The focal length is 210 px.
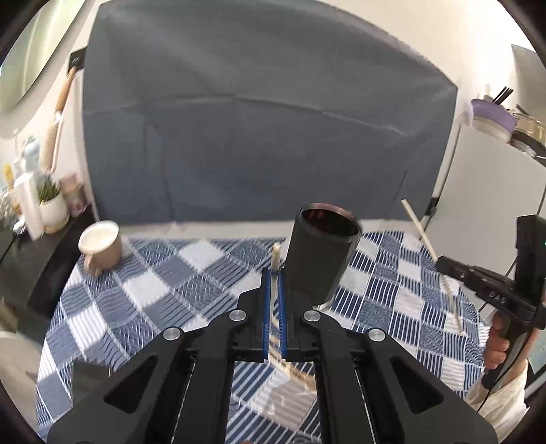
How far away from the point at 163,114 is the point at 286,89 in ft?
0.879

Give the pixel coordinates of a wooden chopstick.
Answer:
(275, 255)

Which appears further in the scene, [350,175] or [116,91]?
[350,175]

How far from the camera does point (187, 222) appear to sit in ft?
1.678

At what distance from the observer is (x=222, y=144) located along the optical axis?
1.412 ft

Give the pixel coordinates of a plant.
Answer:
[52, 201]

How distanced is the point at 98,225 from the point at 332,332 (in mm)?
480

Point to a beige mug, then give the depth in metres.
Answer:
(100, 244), 0.300 metres

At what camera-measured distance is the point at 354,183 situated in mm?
568

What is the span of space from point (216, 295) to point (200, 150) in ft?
0.992

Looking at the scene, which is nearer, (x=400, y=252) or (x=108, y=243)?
(x=108, y=243)

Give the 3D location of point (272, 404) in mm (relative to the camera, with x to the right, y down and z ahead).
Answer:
(0, 235, 197)

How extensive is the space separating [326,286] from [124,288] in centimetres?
36.0

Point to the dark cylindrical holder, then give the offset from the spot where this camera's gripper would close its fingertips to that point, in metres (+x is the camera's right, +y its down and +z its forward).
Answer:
[320, 252], offset (0.067, 0.006, 0.155)

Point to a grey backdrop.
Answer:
(259, 143)

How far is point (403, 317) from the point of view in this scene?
1.112 ft

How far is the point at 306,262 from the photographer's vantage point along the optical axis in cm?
30.4

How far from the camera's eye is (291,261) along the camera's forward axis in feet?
1.076

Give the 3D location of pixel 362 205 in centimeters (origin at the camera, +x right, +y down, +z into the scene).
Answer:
(28.7, -5.4, 62.2)

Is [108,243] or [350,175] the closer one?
[108,243]

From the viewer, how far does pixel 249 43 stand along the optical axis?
31.9cm

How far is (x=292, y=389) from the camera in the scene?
22.0 centimetres
